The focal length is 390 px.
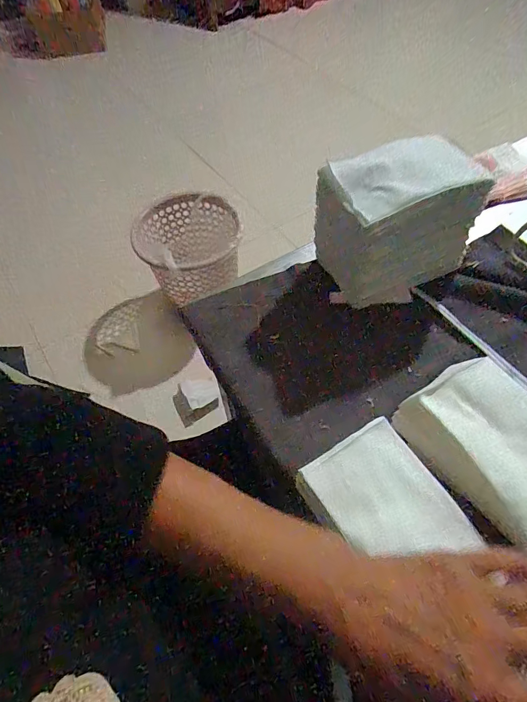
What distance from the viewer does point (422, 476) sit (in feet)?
1.020

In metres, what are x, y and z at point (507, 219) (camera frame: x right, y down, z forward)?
(0.325, -0.175, 0.515)

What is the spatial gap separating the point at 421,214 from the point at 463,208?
5.5 centimetres

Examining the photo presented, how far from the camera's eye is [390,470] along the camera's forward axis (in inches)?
12.30

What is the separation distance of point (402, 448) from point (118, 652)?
0.237m

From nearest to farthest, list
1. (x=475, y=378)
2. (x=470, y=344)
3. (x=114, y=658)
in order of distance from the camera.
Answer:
(x=114, y=658), (x=475, y=378), (x=470, y=344)

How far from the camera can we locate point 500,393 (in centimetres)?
32.6

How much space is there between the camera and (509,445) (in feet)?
1.002

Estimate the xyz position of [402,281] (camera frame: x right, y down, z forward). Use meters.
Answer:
(0.150, -0.076, 0.418)

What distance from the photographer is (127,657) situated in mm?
200

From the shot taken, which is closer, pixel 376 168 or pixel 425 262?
pixel 376 168

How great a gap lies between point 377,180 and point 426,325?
0.156 metres

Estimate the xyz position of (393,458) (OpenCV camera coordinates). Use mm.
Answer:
(106, 88, 317)

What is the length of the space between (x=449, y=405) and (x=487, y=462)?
0.165 ft

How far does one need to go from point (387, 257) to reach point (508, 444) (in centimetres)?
19.5

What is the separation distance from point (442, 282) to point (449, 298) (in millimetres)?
25

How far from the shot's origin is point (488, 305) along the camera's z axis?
1.370ft

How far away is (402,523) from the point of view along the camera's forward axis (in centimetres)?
29.2

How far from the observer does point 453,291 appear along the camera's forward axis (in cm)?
43.0

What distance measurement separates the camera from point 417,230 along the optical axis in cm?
37.0

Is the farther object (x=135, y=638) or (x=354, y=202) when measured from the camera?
(x=354, y=202)

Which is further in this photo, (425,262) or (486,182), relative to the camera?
(425,262)

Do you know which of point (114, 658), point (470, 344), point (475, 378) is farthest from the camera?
point (470, 344)
